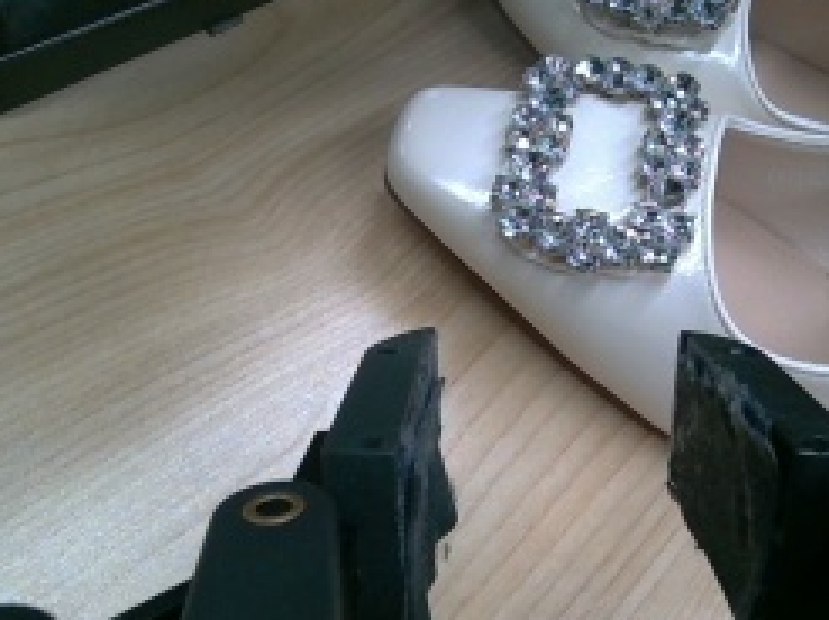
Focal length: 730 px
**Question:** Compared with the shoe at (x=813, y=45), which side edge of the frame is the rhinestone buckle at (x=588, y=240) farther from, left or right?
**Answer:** Right.

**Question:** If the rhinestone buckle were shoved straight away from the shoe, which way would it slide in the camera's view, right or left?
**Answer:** Left.

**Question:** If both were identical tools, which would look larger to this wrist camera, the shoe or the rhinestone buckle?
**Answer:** The rhinestone buckle.

